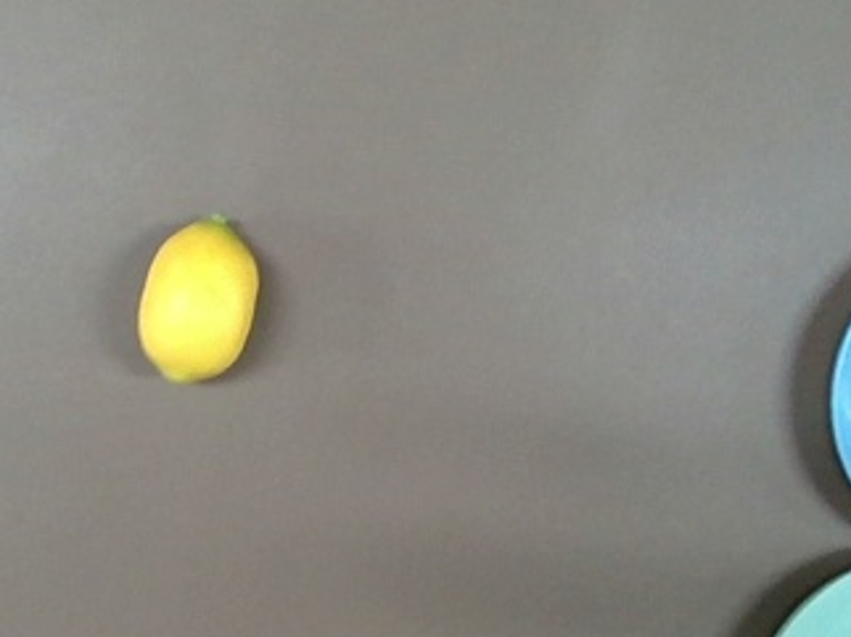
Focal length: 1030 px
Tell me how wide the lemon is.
2.2 in
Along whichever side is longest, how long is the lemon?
3.6 in
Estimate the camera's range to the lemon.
20.9 in
